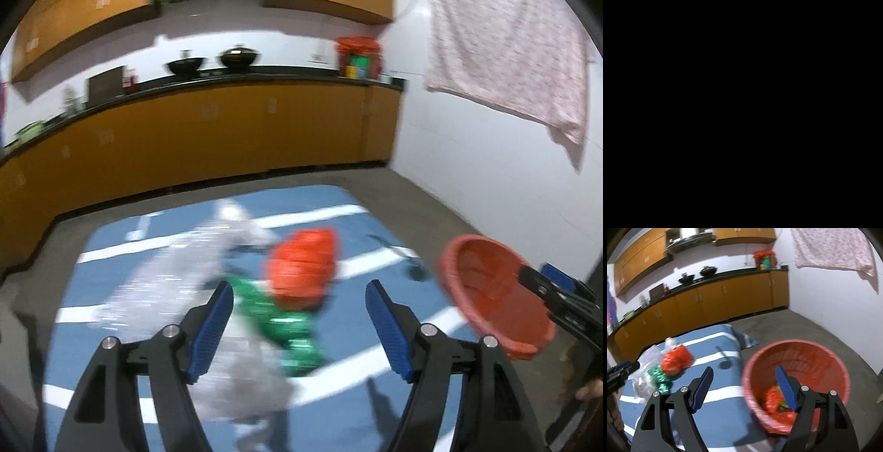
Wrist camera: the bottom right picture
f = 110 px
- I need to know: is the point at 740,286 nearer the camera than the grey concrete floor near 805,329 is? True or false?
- false
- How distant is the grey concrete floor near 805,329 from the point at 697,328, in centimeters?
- about 162.2cm
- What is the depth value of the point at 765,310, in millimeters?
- about 1788mm
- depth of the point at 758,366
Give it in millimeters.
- about 287mm
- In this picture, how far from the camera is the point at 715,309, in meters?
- about 1.545m
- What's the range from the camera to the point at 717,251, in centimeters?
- about 145.7cm
